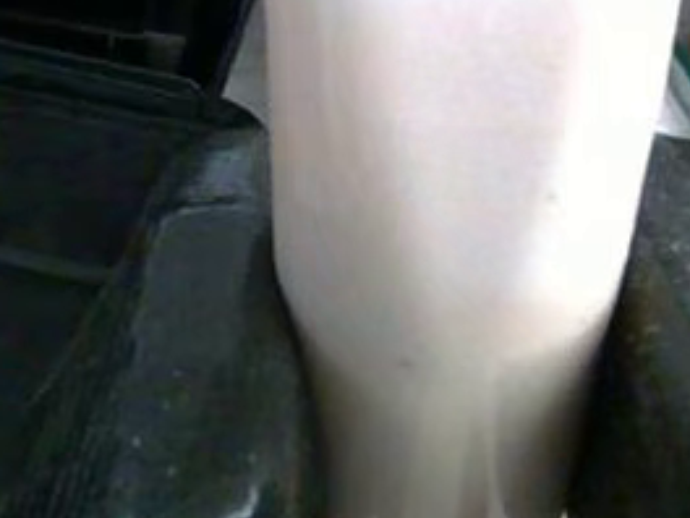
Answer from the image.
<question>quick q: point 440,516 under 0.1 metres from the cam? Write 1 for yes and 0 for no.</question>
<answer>1</answer>
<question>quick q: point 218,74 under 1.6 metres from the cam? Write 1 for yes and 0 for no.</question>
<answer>1</answer>
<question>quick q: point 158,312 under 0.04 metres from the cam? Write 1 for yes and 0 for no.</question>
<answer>0</answer>
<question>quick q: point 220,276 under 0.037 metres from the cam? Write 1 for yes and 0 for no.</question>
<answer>0</answer>
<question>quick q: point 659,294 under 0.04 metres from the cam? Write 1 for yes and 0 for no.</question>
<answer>0</answer>
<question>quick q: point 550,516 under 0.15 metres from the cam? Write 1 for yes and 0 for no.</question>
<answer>1</answer>
